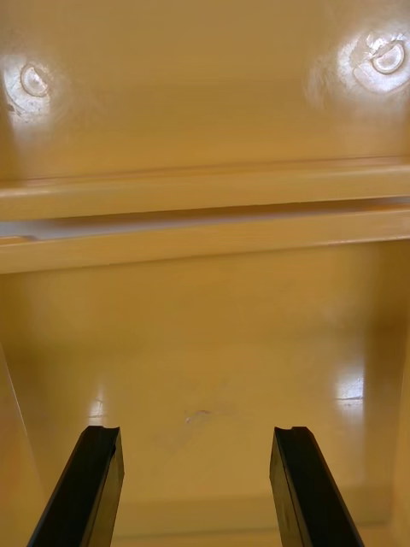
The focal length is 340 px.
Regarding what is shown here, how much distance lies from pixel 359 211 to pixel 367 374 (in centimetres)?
15.6

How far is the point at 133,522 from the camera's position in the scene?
297mm

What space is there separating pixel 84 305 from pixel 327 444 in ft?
0.736

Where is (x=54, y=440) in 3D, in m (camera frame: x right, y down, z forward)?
(-0.116, 0.136, 0.271)

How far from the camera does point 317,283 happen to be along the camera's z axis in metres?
0.236

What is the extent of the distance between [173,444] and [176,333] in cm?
9.9

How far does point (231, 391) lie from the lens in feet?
0.852

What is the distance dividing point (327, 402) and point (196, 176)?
0.690 feet

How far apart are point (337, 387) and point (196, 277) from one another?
0.464ft

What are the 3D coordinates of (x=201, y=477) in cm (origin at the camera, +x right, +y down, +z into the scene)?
(0.3, 17.3, 28.3)

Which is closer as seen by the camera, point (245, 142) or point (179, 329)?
point (245, 142)

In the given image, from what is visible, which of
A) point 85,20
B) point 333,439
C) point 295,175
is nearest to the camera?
point 295,175

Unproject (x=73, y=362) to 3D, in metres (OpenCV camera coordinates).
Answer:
(-0.093, 0.067, 0.251)

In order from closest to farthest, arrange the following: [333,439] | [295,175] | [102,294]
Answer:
[295,175], [102,294], [333,439]

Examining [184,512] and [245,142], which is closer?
[245,142]

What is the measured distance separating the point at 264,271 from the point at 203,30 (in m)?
0.150

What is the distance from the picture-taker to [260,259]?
23.1cm

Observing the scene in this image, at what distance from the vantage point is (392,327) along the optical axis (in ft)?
0.808

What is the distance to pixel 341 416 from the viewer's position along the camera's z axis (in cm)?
26.8

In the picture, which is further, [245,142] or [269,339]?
[269,339]

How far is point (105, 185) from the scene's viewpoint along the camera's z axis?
0.494ft

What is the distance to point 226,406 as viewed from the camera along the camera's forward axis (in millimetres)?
263

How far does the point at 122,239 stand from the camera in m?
0.161
